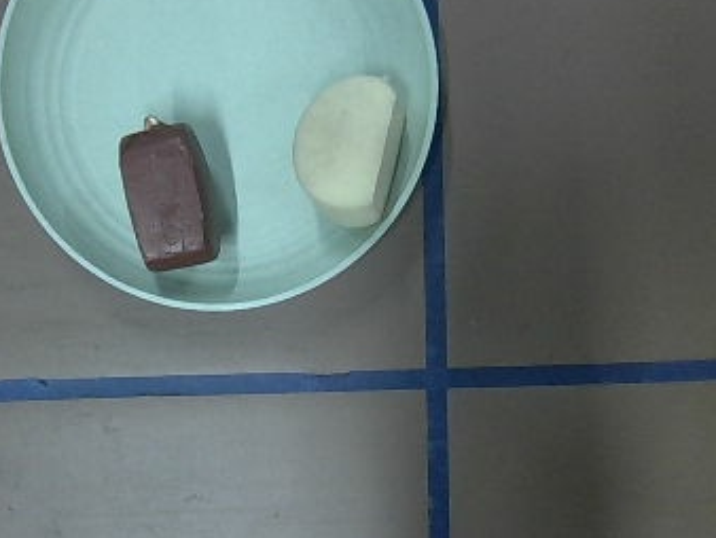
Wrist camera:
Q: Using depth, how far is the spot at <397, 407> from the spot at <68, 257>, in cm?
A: Roughly 17.4 centimeters
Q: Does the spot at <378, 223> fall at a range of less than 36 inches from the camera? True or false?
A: True
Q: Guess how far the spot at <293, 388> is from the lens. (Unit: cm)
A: Roughly 47.0 centimeters
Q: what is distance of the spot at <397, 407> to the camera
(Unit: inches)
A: Roughly 18.5 inches
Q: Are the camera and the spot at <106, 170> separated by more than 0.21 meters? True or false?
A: True
